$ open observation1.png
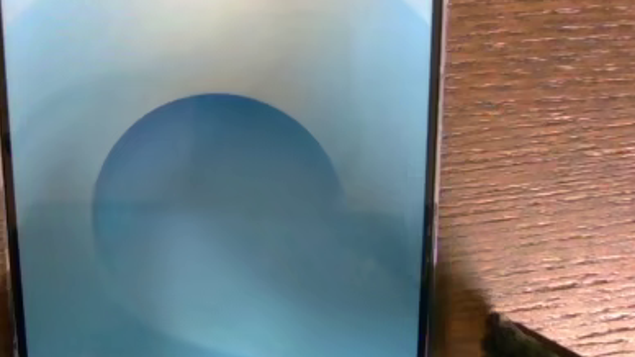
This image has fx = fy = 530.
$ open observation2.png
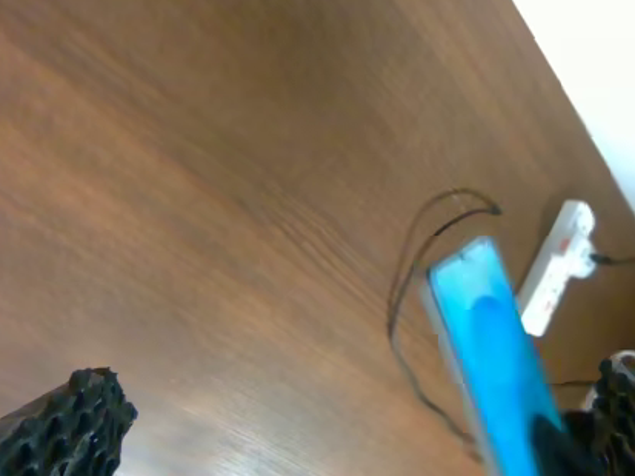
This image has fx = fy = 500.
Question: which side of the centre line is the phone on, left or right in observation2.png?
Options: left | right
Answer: right

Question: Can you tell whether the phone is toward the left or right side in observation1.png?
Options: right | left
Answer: left

